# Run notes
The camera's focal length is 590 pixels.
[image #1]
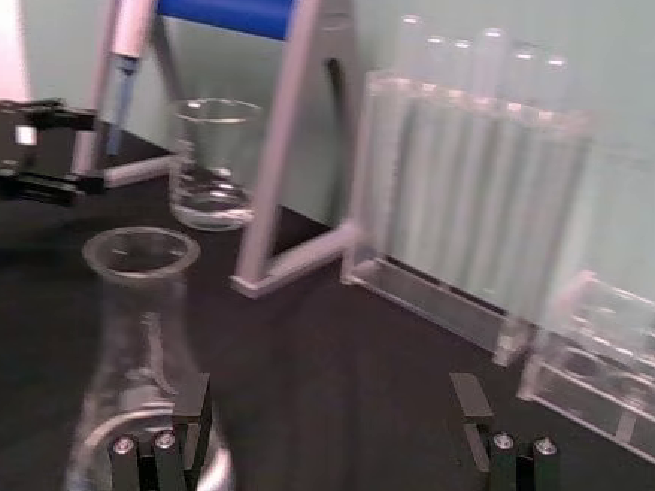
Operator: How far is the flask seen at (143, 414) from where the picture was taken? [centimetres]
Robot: 25.0
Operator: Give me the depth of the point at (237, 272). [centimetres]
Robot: 52.6
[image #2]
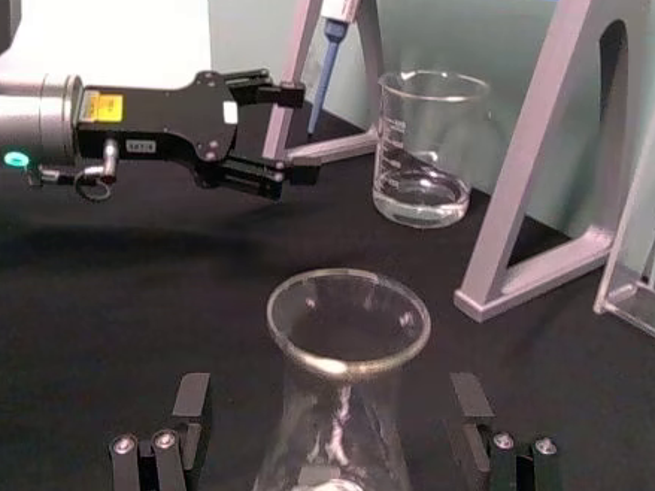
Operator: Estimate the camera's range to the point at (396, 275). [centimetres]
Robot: 44.7
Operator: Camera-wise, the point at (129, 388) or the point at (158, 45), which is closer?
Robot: point at (129, 388)
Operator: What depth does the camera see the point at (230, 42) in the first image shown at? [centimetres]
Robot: 65.5
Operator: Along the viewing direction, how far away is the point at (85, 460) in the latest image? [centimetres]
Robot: 29.1
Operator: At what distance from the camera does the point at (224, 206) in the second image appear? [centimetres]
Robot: 52.7
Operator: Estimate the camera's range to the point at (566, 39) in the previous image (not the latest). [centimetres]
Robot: 41.4
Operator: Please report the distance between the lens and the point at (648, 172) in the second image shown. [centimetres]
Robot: 36.8
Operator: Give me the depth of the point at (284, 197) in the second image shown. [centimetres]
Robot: 55.1
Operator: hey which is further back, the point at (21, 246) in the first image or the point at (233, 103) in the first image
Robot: point at (233, 103) in the first image
